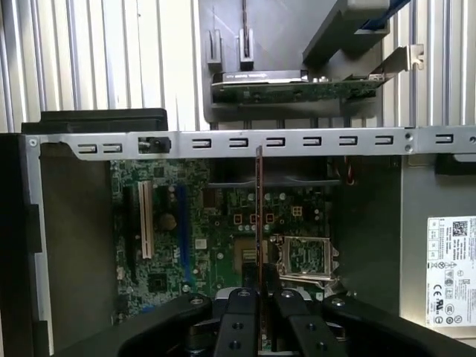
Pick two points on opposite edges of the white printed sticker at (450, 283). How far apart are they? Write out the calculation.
Physical size ~ 7.8 cm
Endpoints: (450, 216), (450, 326)
Apparent size = 326 - 216 = 110 px
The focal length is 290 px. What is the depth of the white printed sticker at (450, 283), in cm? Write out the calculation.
Depth = focal length * physical size / apparent size = 290 * 7.8 / 110 = 20.6 cm
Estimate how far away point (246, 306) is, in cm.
10.3
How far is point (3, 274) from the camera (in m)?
0.180
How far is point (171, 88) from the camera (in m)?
0.338
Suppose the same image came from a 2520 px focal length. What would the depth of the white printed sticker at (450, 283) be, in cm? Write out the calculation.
Depth = focal length * physical size / apparent size = 2520 * 7.8 / 110 = 178.7 cm
